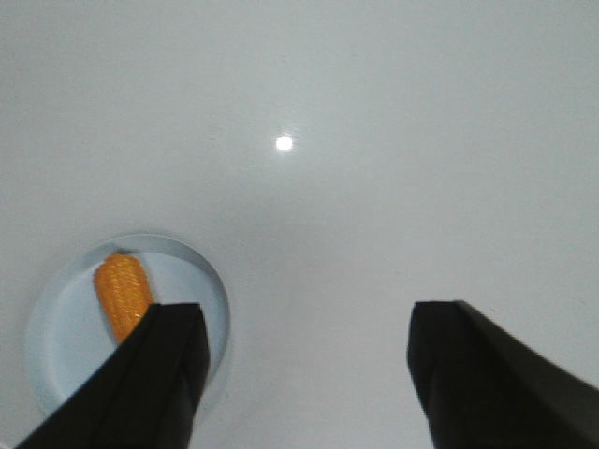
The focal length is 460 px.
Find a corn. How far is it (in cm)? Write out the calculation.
Pixel: (122, 284)
Edges: (101, 304), (148, 284)
Apparent size = sqrt((148 - 101)^2 + (304 - 284)^2) = 51 px
Actual size ≈ 4.4 cm
Distance = focal length * actual size / apparent size = 460 * 4.4 / 51 = 39.7 cm
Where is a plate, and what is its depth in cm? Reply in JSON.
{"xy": [69, 340], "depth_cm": 43.4}
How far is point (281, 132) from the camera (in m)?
0.52
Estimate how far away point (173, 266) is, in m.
0.46
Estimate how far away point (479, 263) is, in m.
0.48
